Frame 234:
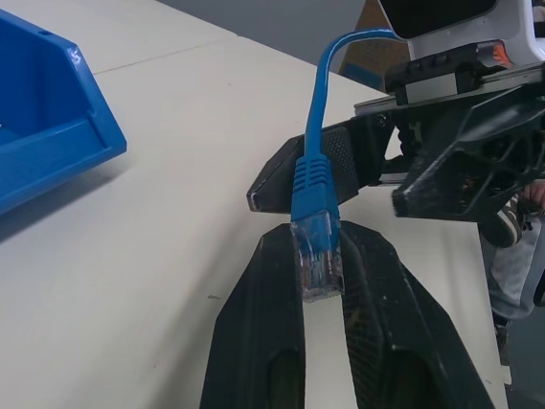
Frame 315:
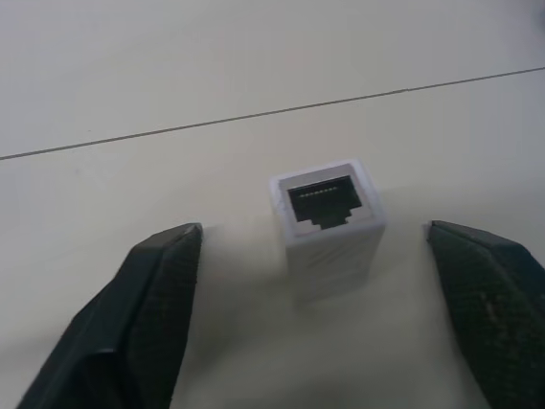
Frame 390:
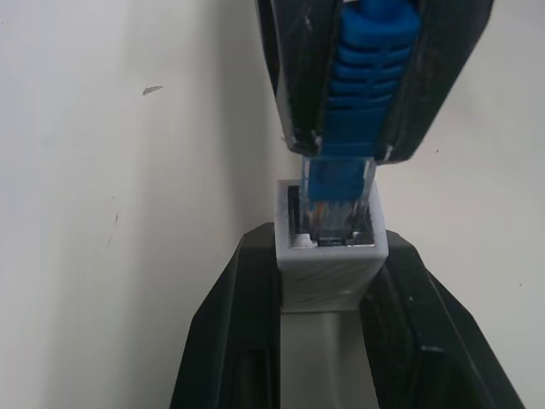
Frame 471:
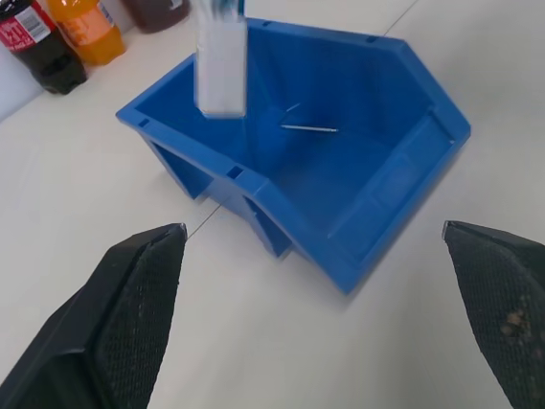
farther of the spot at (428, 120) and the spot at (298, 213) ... The spot at (428, 120)
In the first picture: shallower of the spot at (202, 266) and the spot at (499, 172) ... The spot at (499, 172)
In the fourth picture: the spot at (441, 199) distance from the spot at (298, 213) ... 10 centimeters
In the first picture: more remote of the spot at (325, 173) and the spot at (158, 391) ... The spot at (158, 391)
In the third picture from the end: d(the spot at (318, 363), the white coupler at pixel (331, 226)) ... 3 centimeters
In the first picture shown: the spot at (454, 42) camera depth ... 14 centimeters
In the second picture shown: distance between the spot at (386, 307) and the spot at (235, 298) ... 4 centimeters
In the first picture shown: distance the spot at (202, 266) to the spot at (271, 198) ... 10 centimeters
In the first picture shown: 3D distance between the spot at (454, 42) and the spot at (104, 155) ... 18 centimeters
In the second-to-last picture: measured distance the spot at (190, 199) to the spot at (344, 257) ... 5 centimeters
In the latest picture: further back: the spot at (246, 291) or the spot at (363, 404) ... The spot at (246, 291)
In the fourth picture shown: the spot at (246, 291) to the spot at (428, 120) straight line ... 15 centimeters
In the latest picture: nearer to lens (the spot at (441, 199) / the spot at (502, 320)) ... The spot at (502, 320)
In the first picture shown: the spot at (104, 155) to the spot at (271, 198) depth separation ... 8 centimeters
